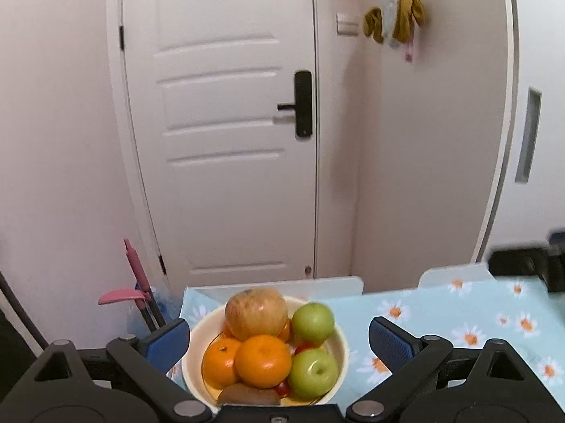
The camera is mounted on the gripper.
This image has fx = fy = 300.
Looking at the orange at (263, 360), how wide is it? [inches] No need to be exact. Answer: Approximately 2 inches
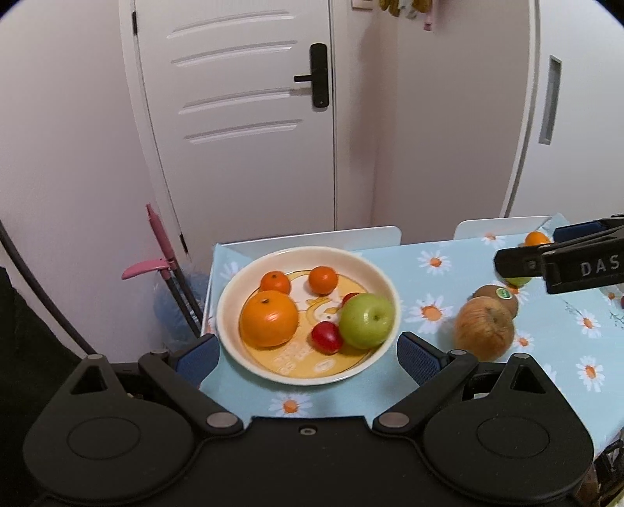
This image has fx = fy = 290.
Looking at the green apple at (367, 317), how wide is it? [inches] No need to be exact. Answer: Approximately 2 inches
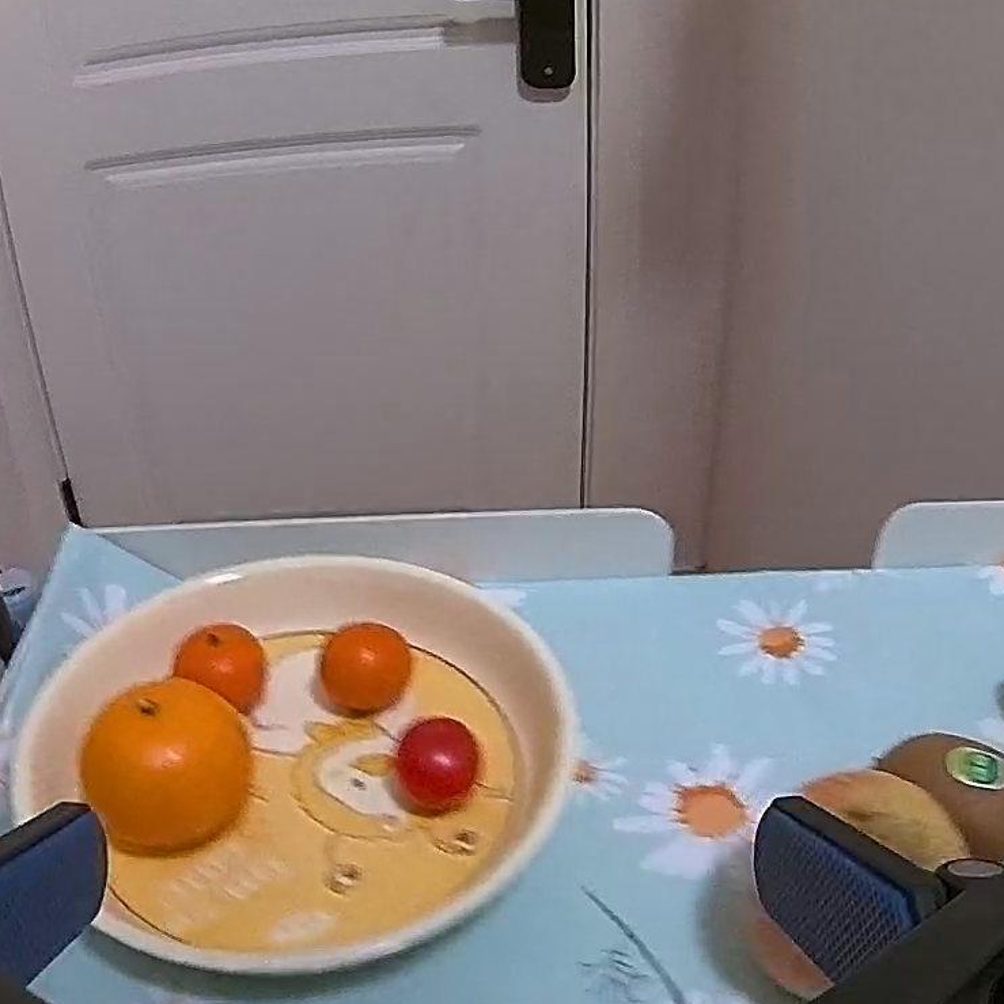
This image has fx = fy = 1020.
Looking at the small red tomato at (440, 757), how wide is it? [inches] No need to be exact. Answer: Approximately 1 inch
